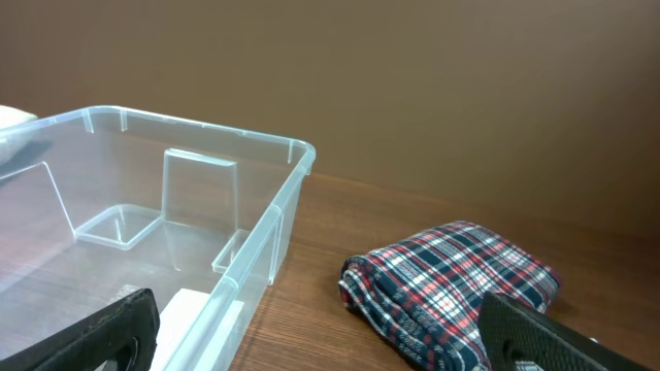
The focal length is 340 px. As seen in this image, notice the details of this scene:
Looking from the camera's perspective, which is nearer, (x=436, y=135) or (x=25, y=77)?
(x=436, y=135)

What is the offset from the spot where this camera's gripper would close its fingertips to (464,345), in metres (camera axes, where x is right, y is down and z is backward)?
(0.109, 0.093, -0.169)

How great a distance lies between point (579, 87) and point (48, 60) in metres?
0.932

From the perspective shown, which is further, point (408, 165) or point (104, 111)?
point (408, 165)

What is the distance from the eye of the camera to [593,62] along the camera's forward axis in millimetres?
488

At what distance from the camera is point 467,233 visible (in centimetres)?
41.5

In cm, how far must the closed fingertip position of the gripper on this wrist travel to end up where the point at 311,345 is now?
23.1

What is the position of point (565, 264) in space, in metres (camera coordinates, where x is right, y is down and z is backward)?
(0.346, 0.116, -0.480)

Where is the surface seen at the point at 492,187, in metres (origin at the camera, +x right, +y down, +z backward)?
(0.296, 0.005, -0.596)

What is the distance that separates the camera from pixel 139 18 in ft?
1.867

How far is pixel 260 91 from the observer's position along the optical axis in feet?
1.937

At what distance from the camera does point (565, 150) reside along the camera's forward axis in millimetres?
548

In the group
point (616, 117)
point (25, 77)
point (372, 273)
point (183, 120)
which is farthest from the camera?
point (25, 77)

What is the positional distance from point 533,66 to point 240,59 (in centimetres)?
46.7

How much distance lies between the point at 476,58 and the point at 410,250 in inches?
13.21

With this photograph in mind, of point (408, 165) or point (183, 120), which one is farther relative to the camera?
point (408, 165)

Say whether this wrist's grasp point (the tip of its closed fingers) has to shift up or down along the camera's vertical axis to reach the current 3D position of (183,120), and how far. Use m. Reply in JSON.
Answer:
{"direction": "up", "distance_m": 0.107}

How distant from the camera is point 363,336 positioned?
0.315 metres

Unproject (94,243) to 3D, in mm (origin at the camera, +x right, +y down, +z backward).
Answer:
(-261, 67, -372)

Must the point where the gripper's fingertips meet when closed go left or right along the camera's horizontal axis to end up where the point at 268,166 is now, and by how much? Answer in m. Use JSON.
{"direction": "left", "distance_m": 0.064}

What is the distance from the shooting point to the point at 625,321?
0.389 m

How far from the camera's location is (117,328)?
0.075 meters

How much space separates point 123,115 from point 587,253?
0.685m

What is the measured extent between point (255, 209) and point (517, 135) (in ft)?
1.450

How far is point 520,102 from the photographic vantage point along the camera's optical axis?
20.79 inches

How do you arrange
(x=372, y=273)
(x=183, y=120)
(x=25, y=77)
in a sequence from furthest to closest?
(x=25, y=77), (x=183, y=120), (x=372, y=273)

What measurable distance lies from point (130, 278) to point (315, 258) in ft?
0.652
